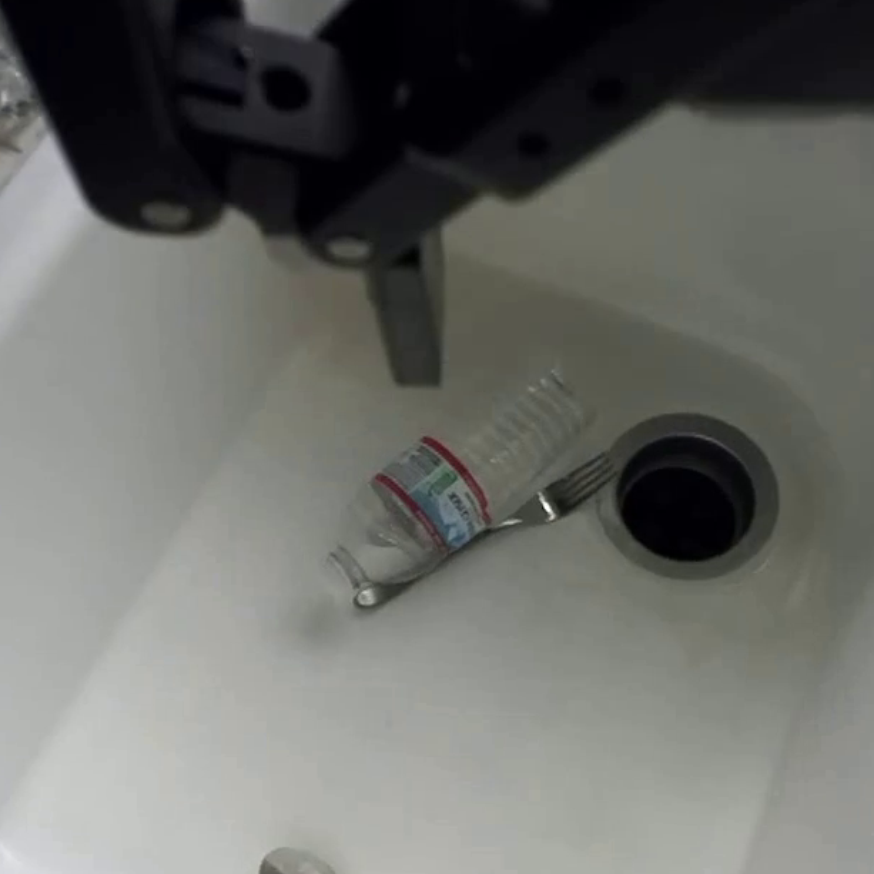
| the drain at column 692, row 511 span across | 67 millimetres. |
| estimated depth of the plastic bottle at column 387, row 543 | 409 millimetres. |
